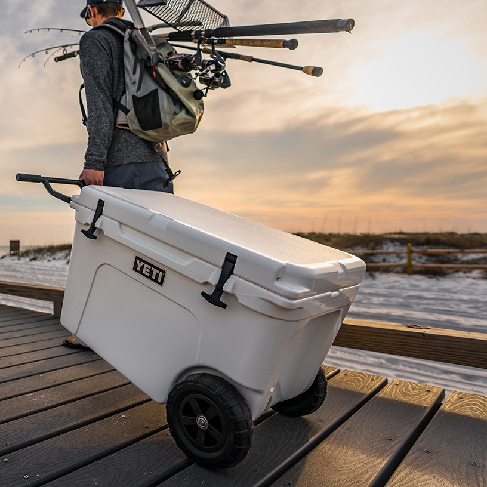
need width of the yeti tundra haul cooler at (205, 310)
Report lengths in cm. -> ~59.4cm.
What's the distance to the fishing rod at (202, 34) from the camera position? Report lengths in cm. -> ~244.5cm.
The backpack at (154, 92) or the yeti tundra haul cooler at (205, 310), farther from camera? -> The backpack.
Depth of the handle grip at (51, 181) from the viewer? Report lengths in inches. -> ~88.2in.
